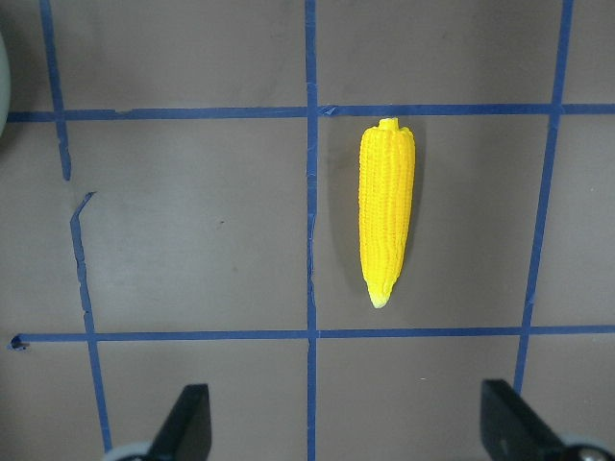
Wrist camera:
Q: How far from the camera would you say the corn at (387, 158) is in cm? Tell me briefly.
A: 39.7 centimetres or so.
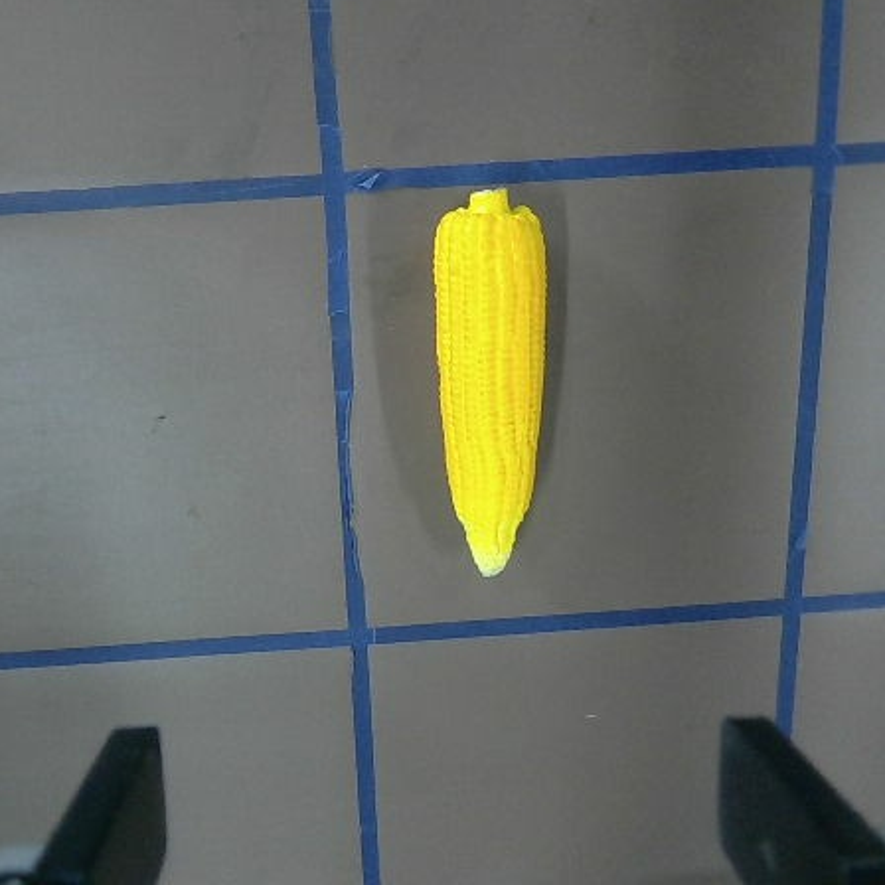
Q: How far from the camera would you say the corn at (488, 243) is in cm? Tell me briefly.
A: 39.9 centimetres or so.
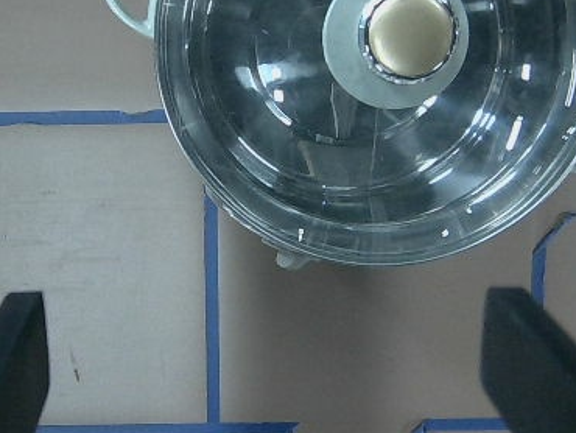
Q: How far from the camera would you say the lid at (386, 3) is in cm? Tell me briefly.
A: 32.0 centimetres or so.
